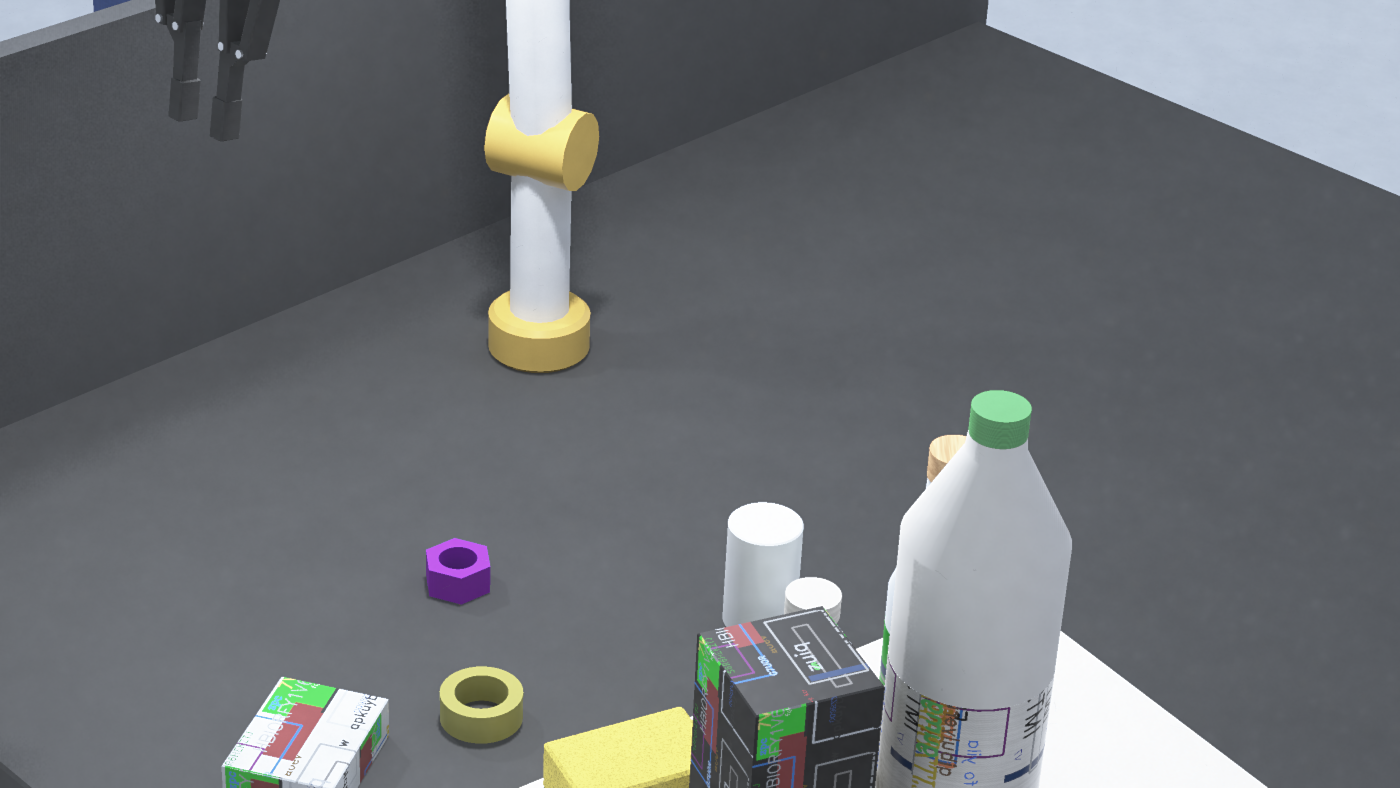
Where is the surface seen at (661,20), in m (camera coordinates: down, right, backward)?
(-0.298, -0.031, -2.228)

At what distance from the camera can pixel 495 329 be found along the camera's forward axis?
78.28 inches

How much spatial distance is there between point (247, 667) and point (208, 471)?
8.61 inches

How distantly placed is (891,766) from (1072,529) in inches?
16.24

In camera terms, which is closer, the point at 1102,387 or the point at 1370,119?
the point at 1102,387

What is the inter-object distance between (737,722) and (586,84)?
3.008 ft

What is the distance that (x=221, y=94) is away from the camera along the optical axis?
150.1 cm

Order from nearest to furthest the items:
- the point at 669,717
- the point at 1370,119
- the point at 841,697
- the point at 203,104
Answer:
the point at 841,697 → the point at 669,717 → the point at 203,104 → the point at 1370,119

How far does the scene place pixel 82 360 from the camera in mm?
1930

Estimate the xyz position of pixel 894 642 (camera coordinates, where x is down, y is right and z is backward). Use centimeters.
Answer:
(12.9, 10.1, -145.4)

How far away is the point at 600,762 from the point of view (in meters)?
1.567

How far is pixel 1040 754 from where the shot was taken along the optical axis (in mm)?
1482

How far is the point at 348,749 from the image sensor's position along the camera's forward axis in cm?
158.4

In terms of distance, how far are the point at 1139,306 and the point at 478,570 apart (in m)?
0.621

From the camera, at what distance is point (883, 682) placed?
5.160 ft

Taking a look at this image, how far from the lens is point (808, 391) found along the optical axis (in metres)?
1.988

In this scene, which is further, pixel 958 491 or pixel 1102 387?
pixel 1102 387

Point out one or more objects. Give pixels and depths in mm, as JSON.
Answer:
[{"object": "nut", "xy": [458, 571], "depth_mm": 1748}, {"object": "cylinder", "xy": [760, 561], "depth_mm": 1702}]
